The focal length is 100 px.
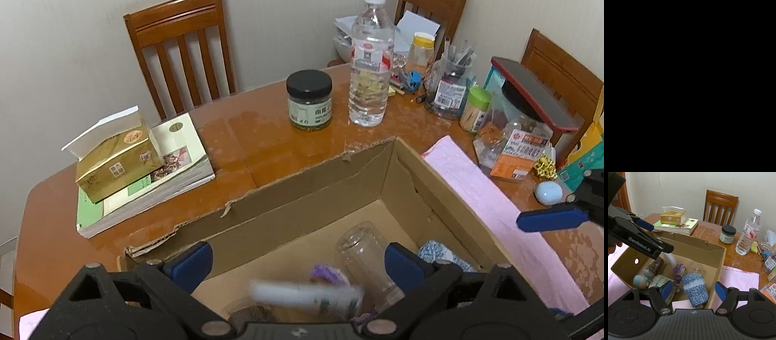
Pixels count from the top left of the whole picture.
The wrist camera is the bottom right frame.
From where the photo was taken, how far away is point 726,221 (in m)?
1.111

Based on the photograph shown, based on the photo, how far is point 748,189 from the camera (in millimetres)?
748

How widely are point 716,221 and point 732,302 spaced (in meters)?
1.232

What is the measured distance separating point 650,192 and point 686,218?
4.238 ft

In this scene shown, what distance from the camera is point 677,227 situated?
0.488m

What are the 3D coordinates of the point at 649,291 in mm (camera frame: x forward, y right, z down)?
(83, -42, 34)

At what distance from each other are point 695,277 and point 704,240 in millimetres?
123

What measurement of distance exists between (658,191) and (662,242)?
152.6cm

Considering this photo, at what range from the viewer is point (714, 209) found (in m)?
1.094

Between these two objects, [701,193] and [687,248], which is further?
[701,193]

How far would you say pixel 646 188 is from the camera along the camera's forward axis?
1.224 metres

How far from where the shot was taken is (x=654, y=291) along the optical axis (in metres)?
0.084

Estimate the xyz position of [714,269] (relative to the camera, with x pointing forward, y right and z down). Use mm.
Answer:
(347, 81, 50)

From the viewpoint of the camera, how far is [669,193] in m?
1.185

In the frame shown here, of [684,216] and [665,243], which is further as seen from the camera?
[684,216]

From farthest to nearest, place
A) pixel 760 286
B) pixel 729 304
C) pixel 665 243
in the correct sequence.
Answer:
pixel 760 286 > pixel 665 243 > pixel 729 304

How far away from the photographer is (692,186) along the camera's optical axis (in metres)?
1.000

